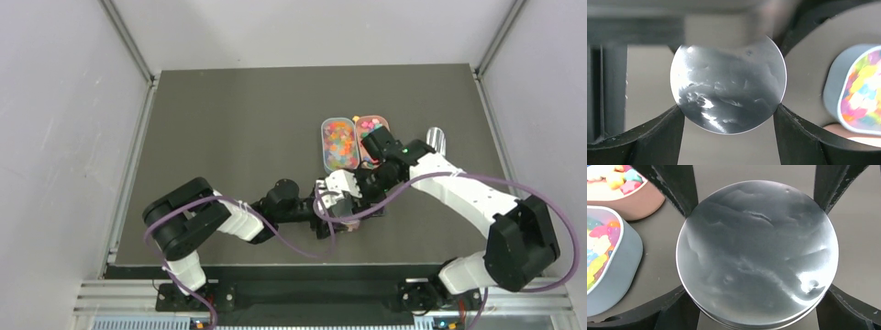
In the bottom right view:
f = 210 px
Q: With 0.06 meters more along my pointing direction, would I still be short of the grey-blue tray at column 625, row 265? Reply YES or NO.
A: NO
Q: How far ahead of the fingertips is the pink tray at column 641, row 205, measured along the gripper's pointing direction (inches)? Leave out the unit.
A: 4.0
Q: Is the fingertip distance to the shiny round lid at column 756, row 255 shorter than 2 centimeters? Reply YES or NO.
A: NO
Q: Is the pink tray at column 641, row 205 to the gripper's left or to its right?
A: left
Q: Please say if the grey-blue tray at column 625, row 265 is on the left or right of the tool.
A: left
